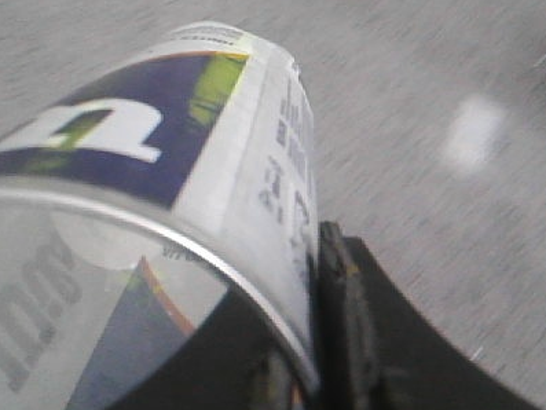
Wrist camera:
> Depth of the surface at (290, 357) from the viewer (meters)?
0.093
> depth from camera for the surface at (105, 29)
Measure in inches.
15.3
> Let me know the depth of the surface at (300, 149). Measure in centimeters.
14.9
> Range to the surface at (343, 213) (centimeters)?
37.0
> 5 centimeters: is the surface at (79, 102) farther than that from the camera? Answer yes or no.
Yes.
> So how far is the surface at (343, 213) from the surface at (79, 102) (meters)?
0.259
